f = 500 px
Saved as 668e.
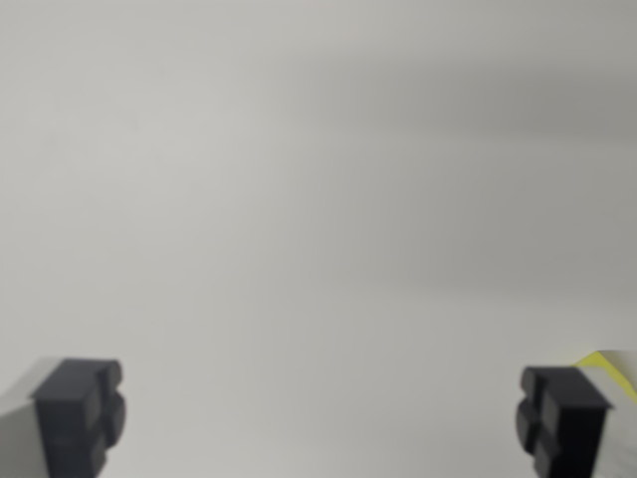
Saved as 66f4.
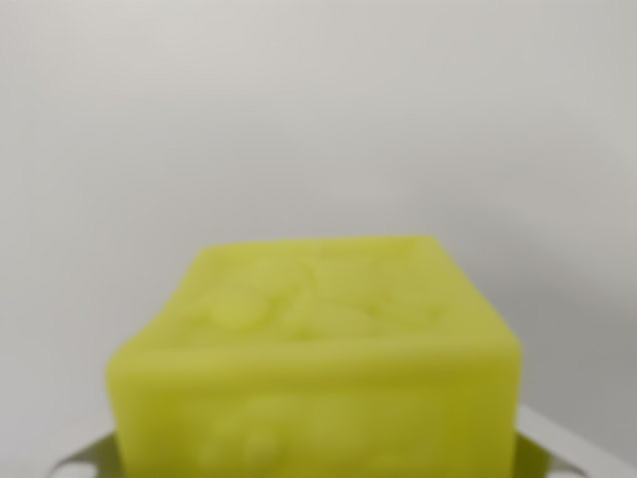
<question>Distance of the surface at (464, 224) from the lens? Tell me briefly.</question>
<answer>Roughly 22.6 centimetres.</answer>
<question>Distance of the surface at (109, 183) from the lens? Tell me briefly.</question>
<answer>It's about 22.4 centimetres away.</answer>
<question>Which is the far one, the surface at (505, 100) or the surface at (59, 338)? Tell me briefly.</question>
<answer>The surface at (59, 338) is deeper.</answer>
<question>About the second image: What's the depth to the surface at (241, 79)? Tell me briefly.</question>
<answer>21.1 centimetres, roughly.</answer>
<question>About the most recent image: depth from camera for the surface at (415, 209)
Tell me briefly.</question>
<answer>The surface at (415, 209) sits about 22.5 centimetres away.</answer>
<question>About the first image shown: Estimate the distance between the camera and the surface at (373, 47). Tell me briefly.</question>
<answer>About 39.2 centimetres from the camera.</answer>
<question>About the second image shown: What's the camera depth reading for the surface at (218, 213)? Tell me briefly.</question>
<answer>Close to 22.7 centimetres.</answer>
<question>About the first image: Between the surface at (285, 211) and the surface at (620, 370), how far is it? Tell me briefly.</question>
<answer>~33.5 centimetres</answer>
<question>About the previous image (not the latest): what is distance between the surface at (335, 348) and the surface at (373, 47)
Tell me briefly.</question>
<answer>Around 25.9 centimetres, point to point.</answer>
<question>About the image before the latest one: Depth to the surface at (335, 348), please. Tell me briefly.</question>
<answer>46.1 centimetres, roughly.</answer>
